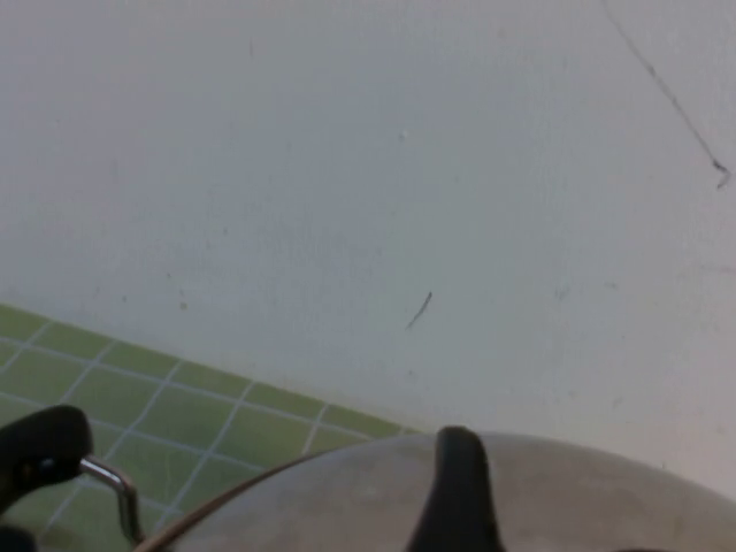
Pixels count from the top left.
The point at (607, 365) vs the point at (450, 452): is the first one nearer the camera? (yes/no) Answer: no
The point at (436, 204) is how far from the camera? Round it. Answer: 35 centimeters
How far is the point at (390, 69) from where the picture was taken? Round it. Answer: 32 centimeters
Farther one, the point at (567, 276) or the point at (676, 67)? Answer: the point at (567, 276)
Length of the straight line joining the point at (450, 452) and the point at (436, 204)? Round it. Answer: 25 centimeters
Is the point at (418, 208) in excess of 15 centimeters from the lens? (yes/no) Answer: yes
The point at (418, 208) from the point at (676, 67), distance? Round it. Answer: 13 centimeters
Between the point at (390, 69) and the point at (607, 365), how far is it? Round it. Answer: 19 centimeters
